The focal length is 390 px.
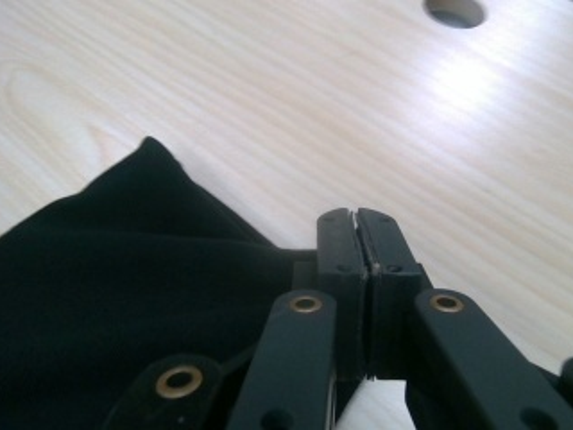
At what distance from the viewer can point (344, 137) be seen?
234 mm

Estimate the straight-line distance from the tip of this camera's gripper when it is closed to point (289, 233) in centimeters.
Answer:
9.3

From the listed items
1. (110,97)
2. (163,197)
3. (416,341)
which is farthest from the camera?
(110,97)

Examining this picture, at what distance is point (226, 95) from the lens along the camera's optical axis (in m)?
0.249

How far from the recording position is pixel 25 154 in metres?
0.225

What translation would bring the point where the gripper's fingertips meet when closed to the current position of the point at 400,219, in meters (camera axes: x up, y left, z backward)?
(0.004, -0.044, -0.096)

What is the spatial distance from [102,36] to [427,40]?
0.746 feet

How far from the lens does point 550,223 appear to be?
0.677 ft

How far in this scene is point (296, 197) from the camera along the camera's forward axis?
21.3cm

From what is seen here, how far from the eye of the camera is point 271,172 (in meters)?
0.221

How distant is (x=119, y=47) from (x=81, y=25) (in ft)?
0.114

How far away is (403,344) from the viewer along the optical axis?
7.8cm

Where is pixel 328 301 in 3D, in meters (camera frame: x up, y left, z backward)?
(-0.016, -0.008, -0.072)

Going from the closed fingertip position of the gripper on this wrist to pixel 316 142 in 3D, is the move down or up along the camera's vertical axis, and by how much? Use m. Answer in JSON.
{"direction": "up", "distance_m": 0.050}

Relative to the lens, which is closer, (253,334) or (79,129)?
(253,334)

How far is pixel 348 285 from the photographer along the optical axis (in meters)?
0.078

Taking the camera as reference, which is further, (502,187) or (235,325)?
(502,187)

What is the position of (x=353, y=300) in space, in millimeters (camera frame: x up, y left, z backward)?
(-17, -14, -79)

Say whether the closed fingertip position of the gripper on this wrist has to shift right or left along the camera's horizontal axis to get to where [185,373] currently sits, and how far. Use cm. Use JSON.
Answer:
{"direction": "left", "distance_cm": 3.3}

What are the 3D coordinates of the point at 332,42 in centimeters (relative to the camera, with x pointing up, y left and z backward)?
(12.3, -3.3, -27.4)

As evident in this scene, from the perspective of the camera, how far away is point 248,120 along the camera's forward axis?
0.239 meters

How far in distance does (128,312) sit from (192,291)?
0.029 meters

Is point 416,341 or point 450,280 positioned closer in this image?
point 416,341

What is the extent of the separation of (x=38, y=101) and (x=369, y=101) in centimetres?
20.2

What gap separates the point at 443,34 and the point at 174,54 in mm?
194

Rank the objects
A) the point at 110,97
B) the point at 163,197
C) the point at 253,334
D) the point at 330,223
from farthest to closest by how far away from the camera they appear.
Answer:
the point at 110,97 → the point at 163,197 → the point at 253,334 → the point at 330,223

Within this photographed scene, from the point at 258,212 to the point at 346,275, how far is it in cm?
13.4
